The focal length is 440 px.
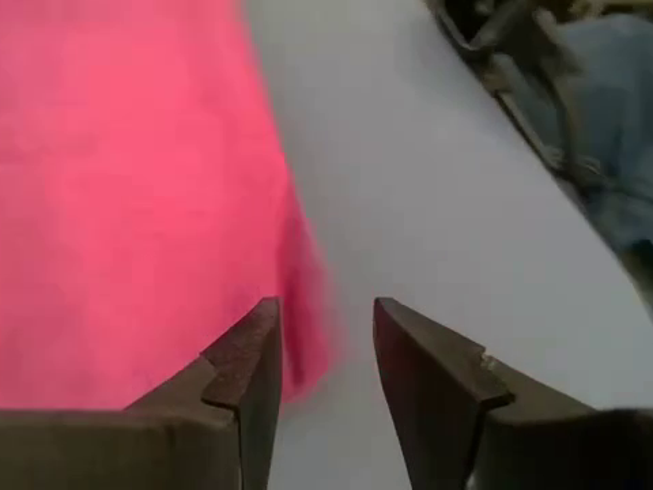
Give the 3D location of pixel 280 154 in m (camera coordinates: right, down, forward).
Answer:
(-0.021, -0.040, 0.194)

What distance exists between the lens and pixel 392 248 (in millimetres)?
194

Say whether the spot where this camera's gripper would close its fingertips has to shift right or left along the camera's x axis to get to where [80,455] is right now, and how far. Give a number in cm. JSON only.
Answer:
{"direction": "left", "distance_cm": 2.1}

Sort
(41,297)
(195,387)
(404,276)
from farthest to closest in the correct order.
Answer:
(404,276) > (41,297) > (195,387)

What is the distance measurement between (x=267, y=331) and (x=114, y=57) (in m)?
0.167

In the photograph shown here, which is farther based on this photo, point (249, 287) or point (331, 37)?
point (331, 37)

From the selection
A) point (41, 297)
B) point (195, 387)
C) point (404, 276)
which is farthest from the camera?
point (404, 276)

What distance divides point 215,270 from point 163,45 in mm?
115

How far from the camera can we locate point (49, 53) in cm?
18.0

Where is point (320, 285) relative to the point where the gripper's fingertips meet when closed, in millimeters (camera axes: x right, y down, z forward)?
(-3, -4, 67)

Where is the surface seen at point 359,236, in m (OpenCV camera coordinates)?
(0.014, -0.004, 0.193)

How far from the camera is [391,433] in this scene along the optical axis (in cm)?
16.0

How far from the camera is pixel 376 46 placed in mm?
252

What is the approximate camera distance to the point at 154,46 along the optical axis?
7.76 inches

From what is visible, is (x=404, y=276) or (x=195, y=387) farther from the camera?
(x=404, y=276)

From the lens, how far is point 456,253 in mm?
203

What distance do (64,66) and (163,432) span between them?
198 millimetres

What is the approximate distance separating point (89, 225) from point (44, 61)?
0.083 metres

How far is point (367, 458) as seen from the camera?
0.503 feet

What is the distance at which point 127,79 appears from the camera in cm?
18.5

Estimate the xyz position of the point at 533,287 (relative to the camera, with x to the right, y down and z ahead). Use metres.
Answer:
(0.093, 0.019, 0.207)

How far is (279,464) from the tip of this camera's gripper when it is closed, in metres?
0.065

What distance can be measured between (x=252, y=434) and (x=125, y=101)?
0.161 metres

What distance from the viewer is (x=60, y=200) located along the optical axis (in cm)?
15.3

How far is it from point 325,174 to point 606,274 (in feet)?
0.474

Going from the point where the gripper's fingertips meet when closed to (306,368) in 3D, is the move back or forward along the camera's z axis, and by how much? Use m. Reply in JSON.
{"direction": "forward", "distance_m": 0.051}

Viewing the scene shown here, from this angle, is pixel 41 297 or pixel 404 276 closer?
pixel 41 297
